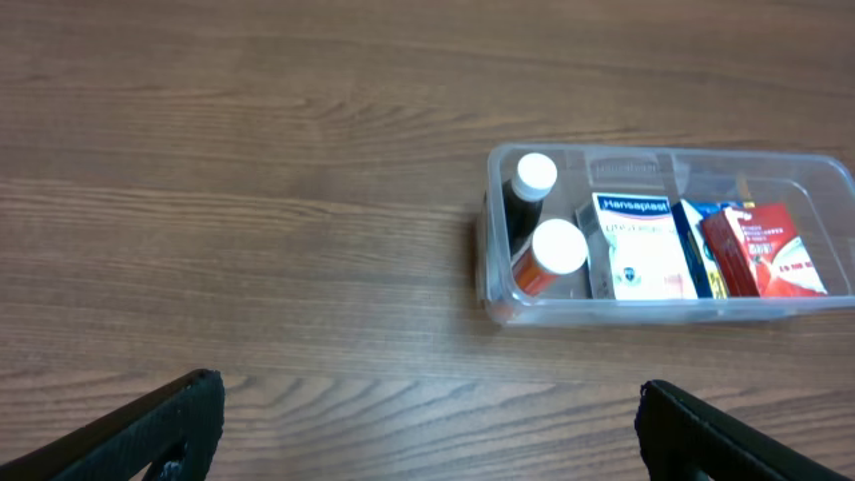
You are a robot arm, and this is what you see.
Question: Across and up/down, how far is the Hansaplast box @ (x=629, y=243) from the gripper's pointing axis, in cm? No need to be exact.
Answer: You'd move 18 cm right and 10 cm down.

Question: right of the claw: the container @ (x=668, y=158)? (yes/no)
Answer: Yes.

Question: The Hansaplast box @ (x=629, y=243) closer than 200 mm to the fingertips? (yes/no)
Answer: No.

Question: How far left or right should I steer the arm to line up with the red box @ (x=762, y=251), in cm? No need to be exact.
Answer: Maybe 28 cm right.

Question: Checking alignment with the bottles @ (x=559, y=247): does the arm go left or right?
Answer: My answer: right.

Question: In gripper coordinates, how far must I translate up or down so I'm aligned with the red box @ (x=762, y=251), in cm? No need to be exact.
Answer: The TCP, moving up or down in gripper coordinates to center on the red box @ (x=762, y=251), needs to go 10 cm down.

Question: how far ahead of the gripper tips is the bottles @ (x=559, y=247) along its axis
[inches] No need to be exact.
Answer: Estimated 6 in.

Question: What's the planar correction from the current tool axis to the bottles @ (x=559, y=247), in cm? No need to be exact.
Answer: Move the gripper 8 cm right and 5 cm down.

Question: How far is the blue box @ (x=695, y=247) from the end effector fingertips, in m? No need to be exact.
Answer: The gap is 0.39 m.

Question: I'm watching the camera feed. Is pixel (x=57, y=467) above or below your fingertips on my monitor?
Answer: Pixel (x=57, y=467) appears below the fingertips in the picture.

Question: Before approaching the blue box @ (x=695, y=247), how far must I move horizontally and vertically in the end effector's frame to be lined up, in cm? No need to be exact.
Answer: You'd move 25 cm right and 11 cm down.

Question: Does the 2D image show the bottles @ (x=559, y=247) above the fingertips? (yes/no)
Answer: Yes.

